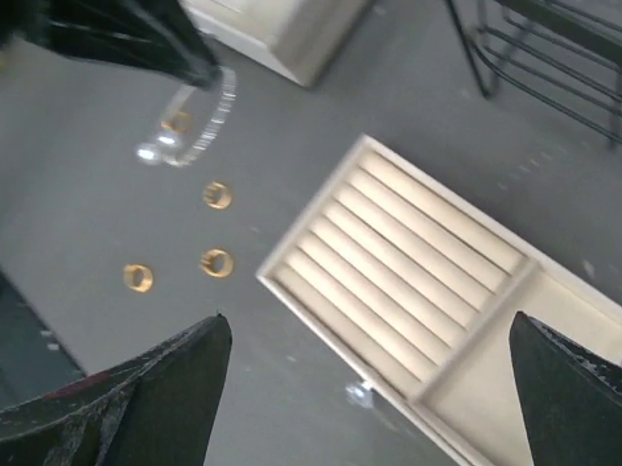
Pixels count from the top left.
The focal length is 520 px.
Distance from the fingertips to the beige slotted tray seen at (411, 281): 21 centimetres.
